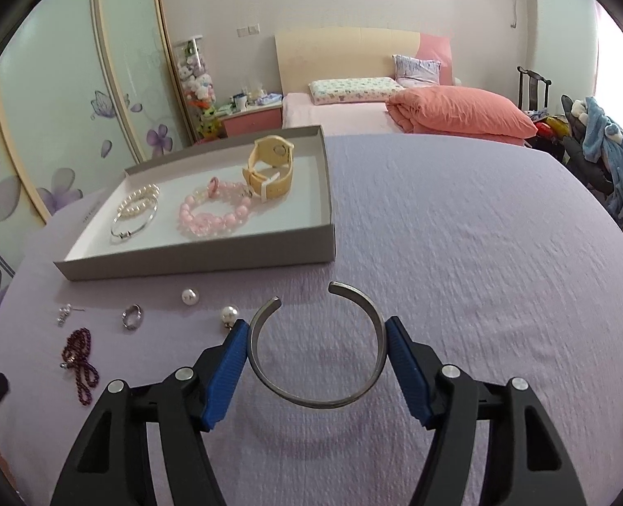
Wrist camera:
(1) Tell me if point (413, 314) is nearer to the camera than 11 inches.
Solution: Yes.
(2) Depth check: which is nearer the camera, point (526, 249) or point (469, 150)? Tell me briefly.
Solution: Between point (526, 249) and point (469, 150), the one more in the foreground is point (526, 249).
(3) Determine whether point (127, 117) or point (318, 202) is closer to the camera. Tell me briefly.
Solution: From the camera's viewpoint, the closer of point (127, 117) and point (318, 202) is point (318, 202).
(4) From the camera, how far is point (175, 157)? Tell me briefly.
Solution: Looking through the camera, point (175, 157) is about 12.5 inches away.
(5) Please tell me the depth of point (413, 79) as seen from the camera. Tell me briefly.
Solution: The estimated depth of point (413, 79) from the camera is 60.8 inches.
